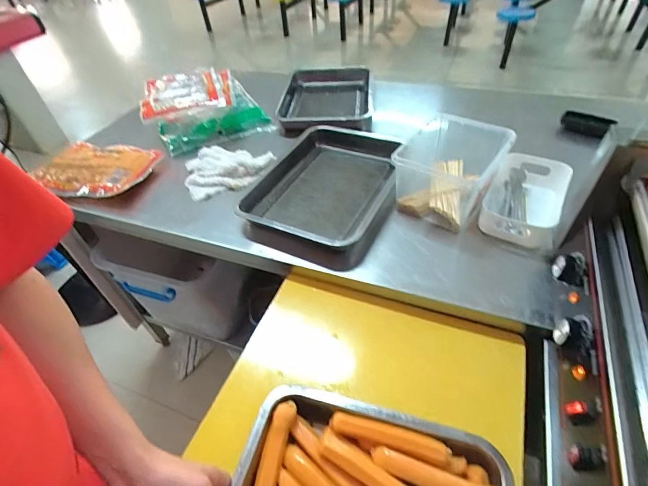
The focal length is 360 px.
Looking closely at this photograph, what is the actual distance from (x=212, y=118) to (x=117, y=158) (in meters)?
0.247

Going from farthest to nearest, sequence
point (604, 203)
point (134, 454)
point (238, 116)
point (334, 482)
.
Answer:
1. point (238, 116)
2. point (604, 203)
3. point (334, 482)
4. point (134, 454)

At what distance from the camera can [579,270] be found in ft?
1.646

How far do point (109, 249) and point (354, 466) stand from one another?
1.181 m

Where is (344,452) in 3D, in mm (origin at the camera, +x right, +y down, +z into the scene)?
(24, 252, 431)

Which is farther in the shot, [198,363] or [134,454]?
[198,363]

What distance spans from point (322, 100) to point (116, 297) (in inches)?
38.66

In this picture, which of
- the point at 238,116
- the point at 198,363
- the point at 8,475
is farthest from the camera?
the point at 198,363

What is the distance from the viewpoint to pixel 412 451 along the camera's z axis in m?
0.427

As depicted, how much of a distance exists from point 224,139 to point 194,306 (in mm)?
515

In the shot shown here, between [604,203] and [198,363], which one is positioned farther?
[198,363]

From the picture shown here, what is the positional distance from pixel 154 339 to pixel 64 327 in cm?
122.5

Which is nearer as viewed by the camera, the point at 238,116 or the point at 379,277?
the point at 379,277

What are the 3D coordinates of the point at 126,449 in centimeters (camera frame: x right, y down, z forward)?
(-17.9, 18.7, 32.6)

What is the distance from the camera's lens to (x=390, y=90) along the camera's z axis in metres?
1.174

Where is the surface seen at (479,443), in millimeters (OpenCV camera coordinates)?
(183, 237, 424)

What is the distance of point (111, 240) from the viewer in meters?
1.262

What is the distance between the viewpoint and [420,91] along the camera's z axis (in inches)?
46.62

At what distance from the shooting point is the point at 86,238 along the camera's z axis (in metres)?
1.018

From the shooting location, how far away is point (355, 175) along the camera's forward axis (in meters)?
0.832

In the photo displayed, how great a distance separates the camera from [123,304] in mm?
1253

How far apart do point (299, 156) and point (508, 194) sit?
47.3 centimetres

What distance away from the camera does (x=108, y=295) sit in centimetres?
121.9
